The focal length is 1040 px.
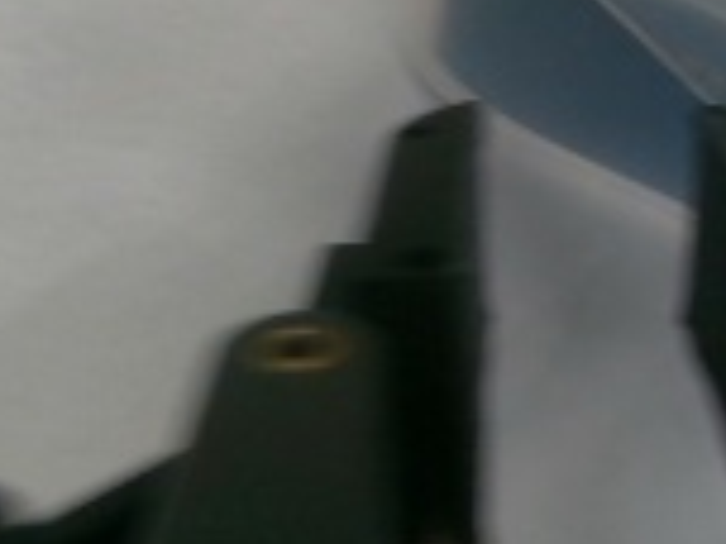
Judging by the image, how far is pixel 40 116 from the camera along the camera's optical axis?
149mm

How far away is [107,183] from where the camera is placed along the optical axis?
0.145 meters

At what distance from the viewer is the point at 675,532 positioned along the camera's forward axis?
127mm

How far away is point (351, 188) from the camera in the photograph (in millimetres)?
146

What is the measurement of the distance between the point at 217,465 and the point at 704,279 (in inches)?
2.13

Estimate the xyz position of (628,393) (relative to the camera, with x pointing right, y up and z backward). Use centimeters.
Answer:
(3.5, -1.6, -13.5)

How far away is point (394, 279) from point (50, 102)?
83 mm

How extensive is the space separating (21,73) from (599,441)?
9.4 cm

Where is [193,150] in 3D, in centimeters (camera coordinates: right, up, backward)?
(-2.3, 1.7, -14.8)

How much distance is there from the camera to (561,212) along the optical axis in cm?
14.5

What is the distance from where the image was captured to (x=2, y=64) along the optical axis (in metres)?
0.152

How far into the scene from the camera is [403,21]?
0.158 metres

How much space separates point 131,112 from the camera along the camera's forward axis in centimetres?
15.0

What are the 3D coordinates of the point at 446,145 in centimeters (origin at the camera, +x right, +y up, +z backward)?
(0.9, 1.3, -10.6)

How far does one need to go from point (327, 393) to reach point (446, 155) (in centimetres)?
3.6

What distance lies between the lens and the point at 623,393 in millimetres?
135
